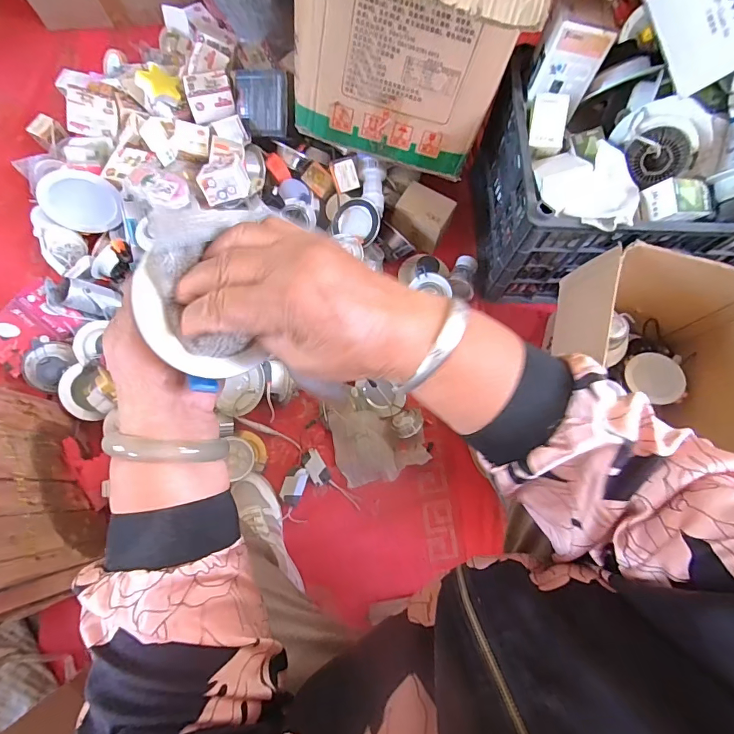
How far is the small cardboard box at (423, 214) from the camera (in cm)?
87.1
